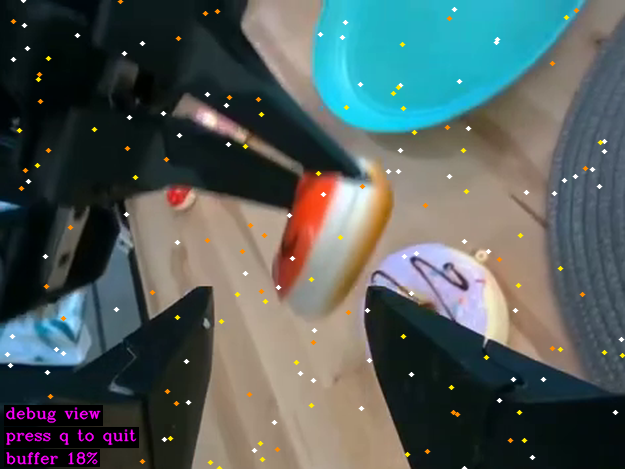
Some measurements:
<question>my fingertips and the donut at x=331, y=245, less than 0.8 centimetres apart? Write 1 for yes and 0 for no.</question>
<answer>0</answer>
